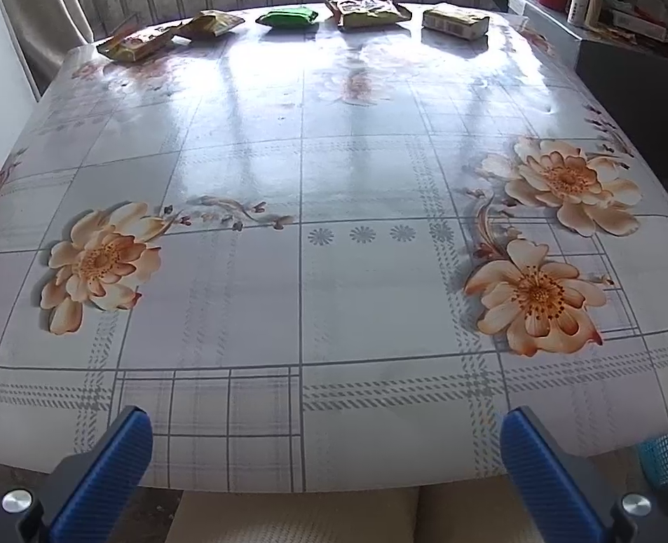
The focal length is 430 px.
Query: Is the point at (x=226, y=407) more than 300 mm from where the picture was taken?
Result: nope
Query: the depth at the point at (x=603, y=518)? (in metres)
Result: Its depth is about 0.060 m.
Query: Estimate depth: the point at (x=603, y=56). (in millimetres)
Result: The depth is 738 mm.
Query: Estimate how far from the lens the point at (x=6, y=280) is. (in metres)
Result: Looks like 0.248 m.
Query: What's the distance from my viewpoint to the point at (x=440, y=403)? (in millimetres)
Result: The camera is 193 mm from the point at (x=440, y=403).
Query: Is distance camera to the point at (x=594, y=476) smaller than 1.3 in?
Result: nope
